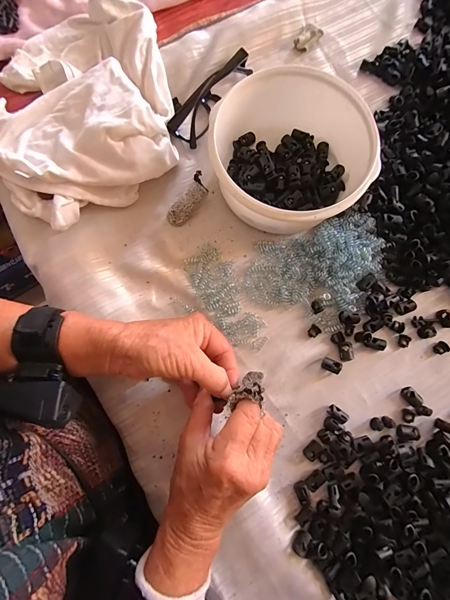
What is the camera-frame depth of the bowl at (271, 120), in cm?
32.0
